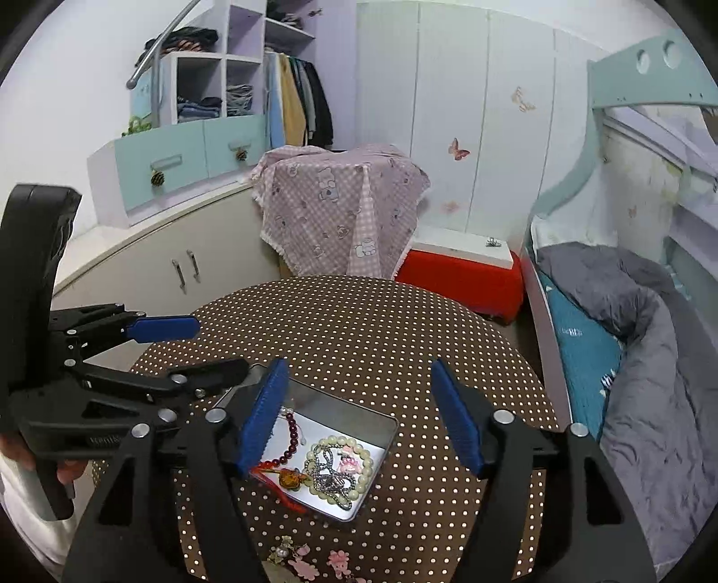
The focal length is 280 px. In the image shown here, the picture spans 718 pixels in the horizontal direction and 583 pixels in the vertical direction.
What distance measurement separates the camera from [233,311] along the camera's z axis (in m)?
0.40

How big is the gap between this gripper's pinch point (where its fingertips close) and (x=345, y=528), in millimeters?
161

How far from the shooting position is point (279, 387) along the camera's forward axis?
0.10m

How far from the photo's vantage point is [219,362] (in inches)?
5.11

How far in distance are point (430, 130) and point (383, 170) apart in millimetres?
576

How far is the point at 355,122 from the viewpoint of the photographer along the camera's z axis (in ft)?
4.42

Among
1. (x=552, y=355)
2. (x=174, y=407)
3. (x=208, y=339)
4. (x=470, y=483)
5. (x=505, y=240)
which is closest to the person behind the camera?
(x=174, y=407)

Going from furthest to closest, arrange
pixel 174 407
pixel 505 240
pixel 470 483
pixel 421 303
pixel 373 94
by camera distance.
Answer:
pixel 505 240
pixel 373 94
pixel 421 303
pixel 470 483
pixel 174 407

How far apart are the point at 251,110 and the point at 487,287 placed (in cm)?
141.5

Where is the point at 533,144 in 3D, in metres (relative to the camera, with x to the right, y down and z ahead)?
(0.947, -0.797, 1.116)

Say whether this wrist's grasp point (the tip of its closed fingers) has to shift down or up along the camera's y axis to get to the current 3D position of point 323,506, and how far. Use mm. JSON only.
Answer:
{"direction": "down", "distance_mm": 144}

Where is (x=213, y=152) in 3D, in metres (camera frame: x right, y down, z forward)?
(-0.534, -0.521, 0.834)

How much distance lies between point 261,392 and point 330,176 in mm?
952

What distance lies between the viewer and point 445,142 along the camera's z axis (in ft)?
4.30

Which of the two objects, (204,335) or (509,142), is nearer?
(204,335)

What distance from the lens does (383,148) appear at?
134.8 cm

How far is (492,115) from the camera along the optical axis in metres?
1.12

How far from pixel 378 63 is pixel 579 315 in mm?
1591

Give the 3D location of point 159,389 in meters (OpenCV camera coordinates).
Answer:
(-0.080, 0.040, 0.087)

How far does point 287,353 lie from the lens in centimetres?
33.8

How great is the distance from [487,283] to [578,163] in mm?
905

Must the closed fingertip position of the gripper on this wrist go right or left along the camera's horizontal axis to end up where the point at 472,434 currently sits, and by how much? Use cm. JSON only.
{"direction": "right", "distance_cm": 3.2}

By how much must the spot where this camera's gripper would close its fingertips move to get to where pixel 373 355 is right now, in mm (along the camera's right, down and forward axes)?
(19, 41, 209)

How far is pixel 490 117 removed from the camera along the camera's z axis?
1135 mm

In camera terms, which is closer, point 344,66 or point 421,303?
point 421,303

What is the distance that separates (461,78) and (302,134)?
0.91 meters
